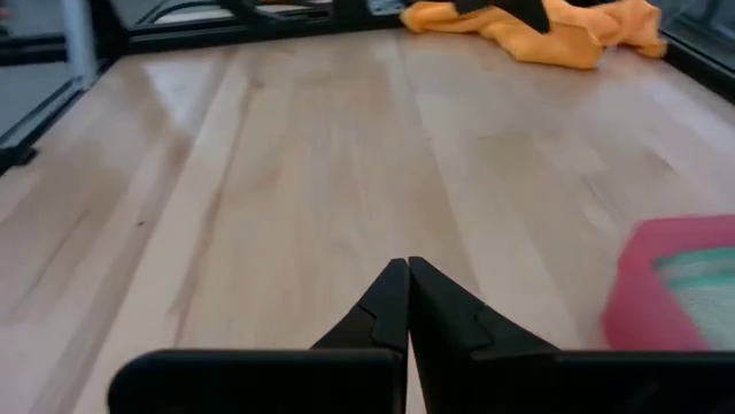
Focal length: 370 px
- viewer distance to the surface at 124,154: 373 millimetres
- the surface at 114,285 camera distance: 256 millimetres
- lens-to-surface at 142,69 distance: 528 millimetres
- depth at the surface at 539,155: 325 millimetres
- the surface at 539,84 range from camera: 415 millimetres
